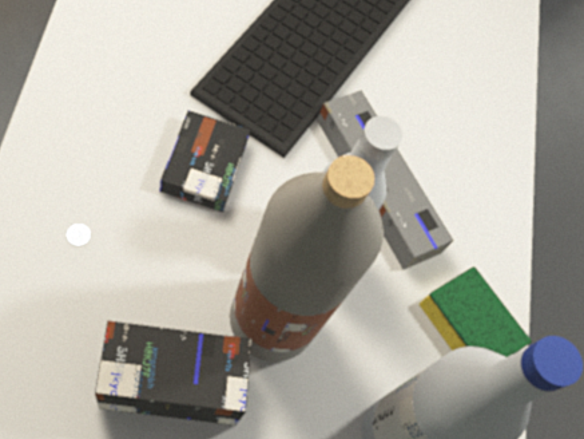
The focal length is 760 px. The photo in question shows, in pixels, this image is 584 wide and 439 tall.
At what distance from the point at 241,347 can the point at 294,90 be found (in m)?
0.32

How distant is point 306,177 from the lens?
540mm

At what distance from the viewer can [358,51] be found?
901 millimetres

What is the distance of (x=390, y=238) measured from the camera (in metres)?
0.81

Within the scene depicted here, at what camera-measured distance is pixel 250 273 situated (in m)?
0.61

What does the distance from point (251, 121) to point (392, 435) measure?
36.6 centimetres

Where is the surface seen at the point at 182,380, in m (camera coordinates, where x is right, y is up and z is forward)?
(-0.095, -0.139, 0.649)

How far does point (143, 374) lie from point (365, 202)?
0.867ft

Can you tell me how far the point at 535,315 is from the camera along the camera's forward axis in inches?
65.72

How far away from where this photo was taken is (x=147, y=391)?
0.64 m

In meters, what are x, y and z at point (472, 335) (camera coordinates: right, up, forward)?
(0.173, -0.112, 0.754)

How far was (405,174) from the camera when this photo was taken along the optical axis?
0.81 m

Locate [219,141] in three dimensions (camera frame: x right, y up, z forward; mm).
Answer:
(-77, 83, 803)

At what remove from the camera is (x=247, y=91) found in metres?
0.85

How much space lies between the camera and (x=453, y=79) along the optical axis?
0.93 metres
